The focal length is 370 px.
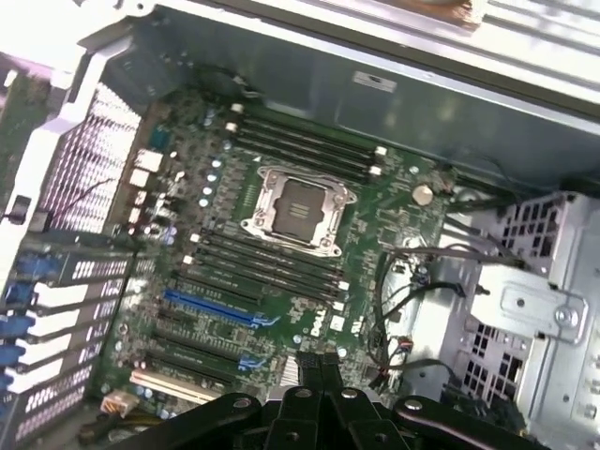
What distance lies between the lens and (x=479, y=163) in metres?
0.354

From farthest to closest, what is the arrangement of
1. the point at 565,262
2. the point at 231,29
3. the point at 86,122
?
the point at 565,262
the point at 86,122
the point at 231,29

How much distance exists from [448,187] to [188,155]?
0.872ft

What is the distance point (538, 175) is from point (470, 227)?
3.14 inches

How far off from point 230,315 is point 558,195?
310mm

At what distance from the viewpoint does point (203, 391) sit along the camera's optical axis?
35.0 centimetres

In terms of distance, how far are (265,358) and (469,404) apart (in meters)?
0.181

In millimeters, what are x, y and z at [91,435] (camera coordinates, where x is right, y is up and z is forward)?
(-168, -167, 295)

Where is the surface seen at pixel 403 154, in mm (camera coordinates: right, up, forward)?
(107, 77, 377)

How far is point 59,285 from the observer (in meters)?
0.261

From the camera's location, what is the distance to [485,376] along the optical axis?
334 millimetres

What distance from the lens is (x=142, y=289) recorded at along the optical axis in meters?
0.365

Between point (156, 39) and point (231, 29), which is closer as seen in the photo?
point (231, 29)

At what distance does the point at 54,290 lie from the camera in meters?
0.261

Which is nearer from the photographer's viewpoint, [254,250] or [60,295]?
[60,295]

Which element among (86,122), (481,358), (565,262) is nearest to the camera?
(86,122)

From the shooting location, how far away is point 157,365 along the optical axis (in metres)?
0.357

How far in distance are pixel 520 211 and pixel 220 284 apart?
0.303 metres

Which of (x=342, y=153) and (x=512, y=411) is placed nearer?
(x=512, y=411)

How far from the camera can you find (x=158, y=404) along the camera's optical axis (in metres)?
0.354

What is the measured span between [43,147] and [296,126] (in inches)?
8.87

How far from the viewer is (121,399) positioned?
0.340m

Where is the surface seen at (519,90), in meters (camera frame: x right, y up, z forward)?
(0.138, 0.087, 0.228)
